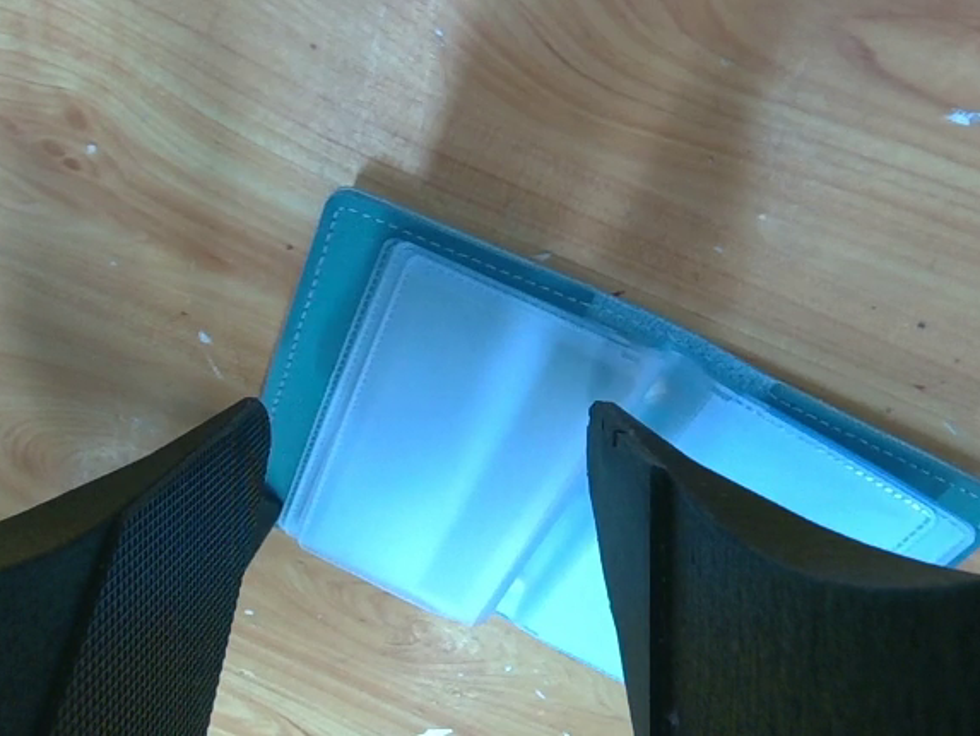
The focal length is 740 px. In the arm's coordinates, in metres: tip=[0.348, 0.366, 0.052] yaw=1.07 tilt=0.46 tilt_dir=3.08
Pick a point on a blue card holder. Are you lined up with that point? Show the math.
Blue card holder: at (450, 355)
Spot straight below the gripper: (448, 371)
Offset right in the picture ≈ 0.001 m
Offset up in the picture ≈ 0.004 m
Picture right, in the arm's axes = (cos(yaw), sin(yaw)) = (cos(1.07), sin(1.07)) = (0.480, 0.877)
Picture up, in the arm's axes = (-sin(yaw), cos(yaw)) = (-0.877, 0.480)
Move = offset right × picture right + offset up × picture up = 0.001 × (0.480, 0.877) + 0.004 × (-0.877, 0.480) = (-0.003, 0.003) m
Target = tip + move = (0.348, 0.366) + (-0.003, 0.003) = (0.345, 0.369) m
Length of the move = √((-0.003)² + 0.003²) = 0.004 m
Lined up (within 0.02 m)? 0.004 < 0.02, so yes
